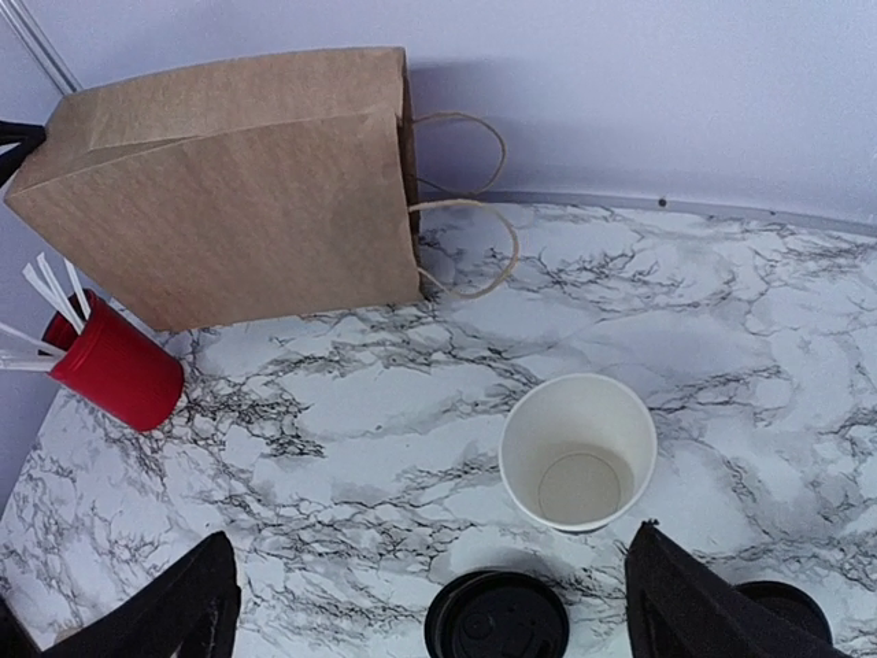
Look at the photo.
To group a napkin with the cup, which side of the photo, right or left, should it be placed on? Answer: right
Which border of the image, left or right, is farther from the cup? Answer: left
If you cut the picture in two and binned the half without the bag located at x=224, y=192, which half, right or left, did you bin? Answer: right
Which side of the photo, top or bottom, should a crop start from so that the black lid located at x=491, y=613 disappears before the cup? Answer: bottom
